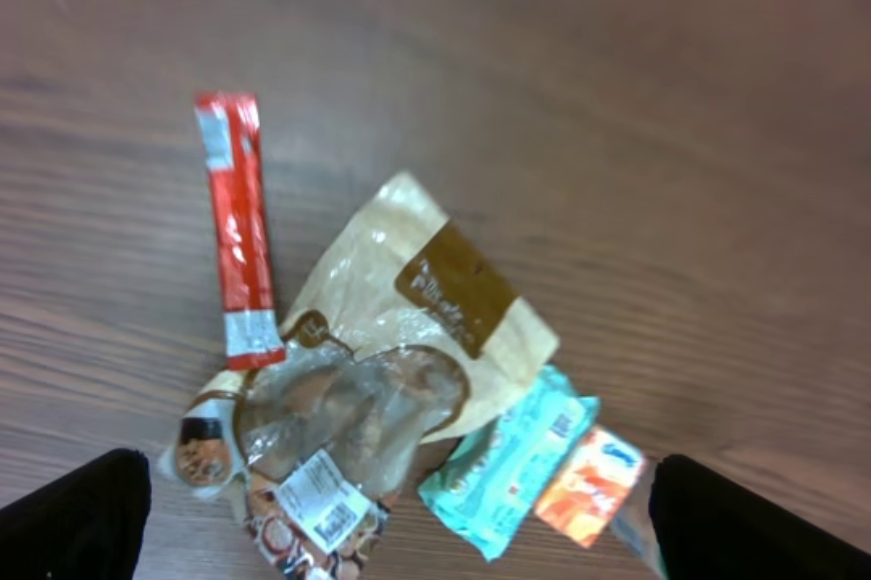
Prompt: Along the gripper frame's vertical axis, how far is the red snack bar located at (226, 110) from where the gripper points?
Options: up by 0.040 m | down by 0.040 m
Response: up by 0.040 m

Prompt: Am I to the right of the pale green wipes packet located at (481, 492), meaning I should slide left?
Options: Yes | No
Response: No

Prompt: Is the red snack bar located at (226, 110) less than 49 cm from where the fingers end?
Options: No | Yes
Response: Yes

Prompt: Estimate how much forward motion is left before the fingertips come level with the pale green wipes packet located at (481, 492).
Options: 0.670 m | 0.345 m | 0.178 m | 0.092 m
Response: 0.178 m

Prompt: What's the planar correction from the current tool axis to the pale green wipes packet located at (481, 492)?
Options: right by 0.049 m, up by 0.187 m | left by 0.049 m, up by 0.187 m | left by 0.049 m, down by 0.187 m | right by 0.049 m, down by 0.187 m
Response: right by 0.049 m, down by 0.187 m

